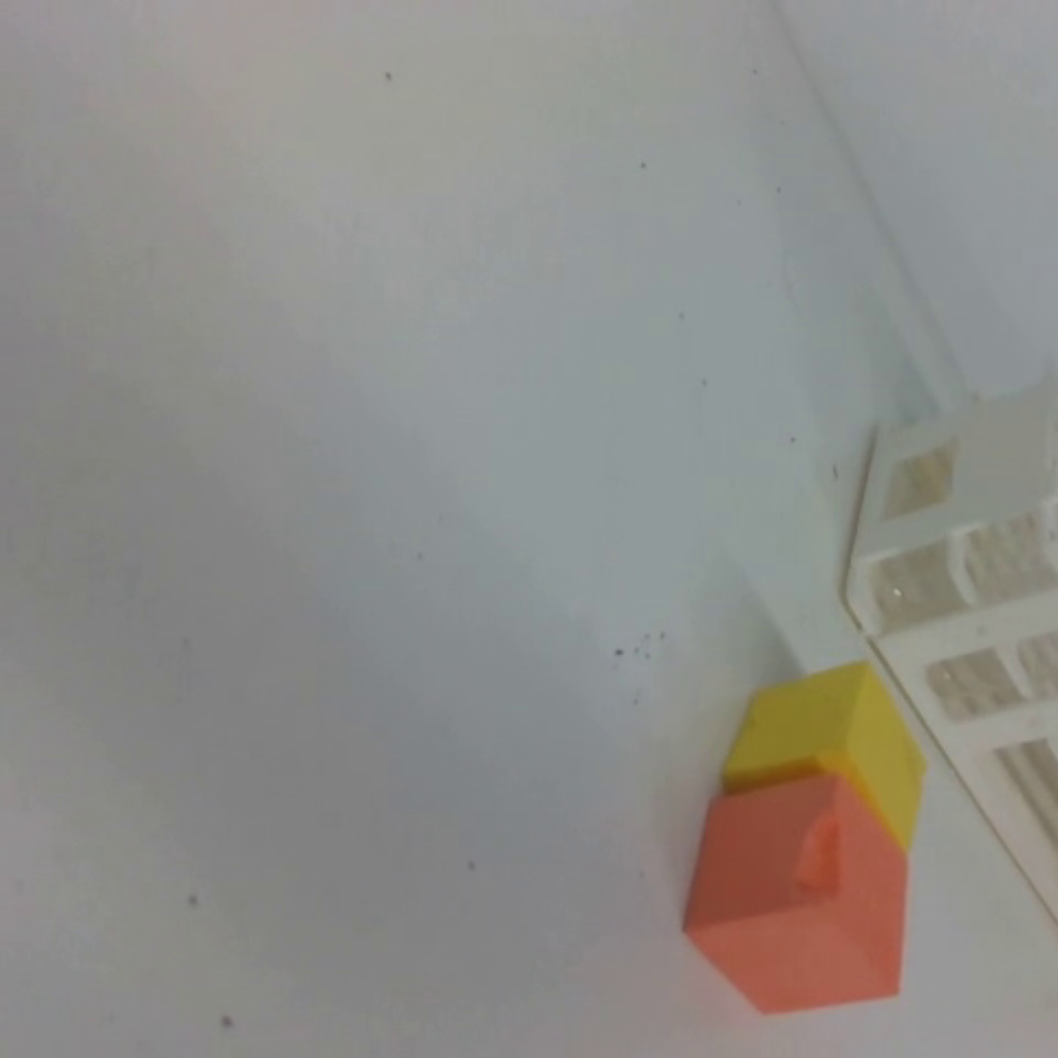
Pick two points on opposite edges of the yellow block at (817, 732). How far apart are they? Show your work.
Physical size ≈ 4.6 cm
Endpoints: (748, 710), (924, 768)
Apparent size = sqrt((924 - 748)^2 + (768 - 710)^2) = 185 px
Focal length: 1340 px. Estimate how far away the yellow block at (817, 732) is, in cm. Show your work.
Depth = focal length * physical size / apparent size = 1340 * 4.6 / 185 = 33.3 cm
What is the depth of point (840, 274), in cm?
53.2
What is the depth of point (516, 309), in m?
0.322
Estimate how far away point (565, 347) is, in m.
0.334
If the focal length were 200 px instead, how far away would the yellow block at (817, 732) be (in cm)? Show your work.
Depth = focal length * physical size / apparent size = 200 * 4.6 / 185 = 5.0 cm
